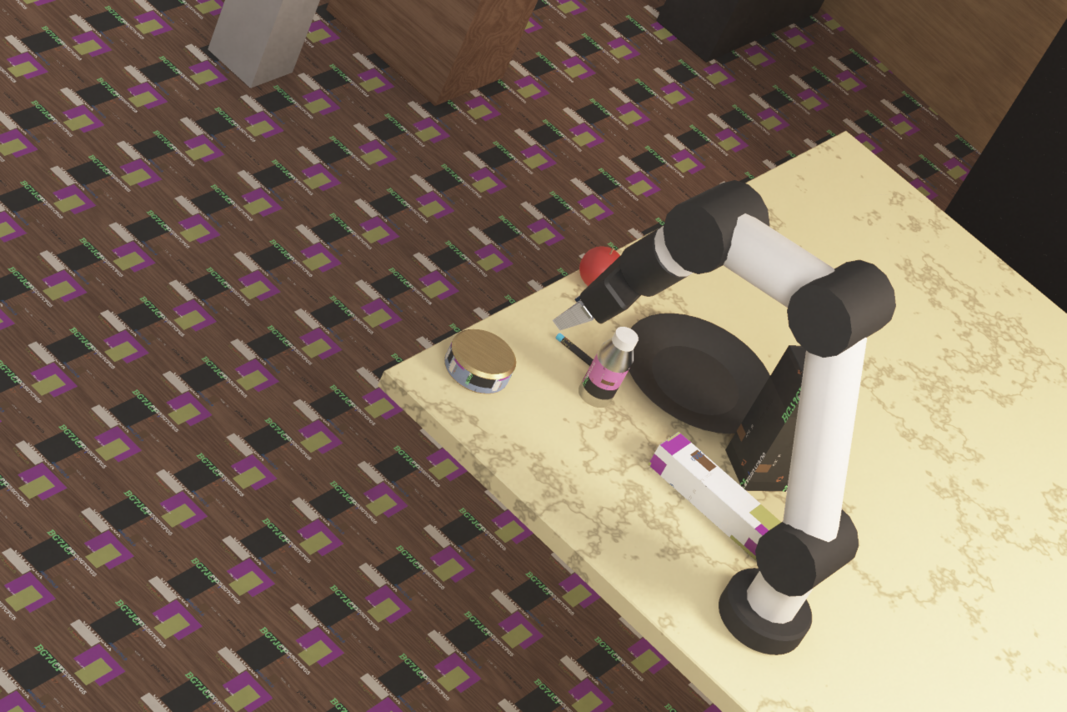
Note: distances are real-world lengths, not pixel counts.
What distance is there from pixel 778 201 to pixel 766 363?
0.363 m

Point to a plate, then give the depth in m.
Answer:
(696, 371), 3.213 m

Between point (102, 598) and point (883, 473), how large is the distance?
3.965 ft

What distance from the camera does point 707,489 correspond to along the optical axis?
301.0 cm

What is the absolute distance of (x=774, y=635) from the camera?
2874 mm

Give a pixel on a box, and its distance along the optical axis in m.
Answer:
[713, 492], 3.006 m

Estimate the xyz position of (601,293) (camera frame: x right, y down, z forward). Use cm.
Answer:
(7.8, -7.3, 284.2)

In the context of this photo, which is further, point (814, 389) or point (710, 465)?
point (710, 465)

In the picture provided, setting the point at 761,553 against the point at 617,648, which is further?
the point at 617,648

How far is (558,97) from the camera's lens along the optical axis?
501.4cm

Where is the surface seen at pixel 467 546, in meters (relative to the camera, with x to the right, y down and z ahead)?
(-0.108, 0.311, 4.022)

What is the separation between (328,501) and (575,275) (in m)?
0.878

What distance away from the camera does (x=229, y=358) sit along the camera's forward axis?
4130mm

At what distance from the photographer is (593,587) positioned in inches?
114.45

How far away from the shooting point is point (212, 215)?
4.372 meters

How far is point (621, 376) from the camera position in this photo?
120.72 inches

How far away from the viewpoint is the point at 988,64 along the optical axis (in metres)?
5.373

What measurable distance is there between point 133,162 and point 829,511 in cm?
198.7

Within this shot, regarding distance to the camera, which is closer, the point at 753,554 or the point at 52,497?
the point at 753,554
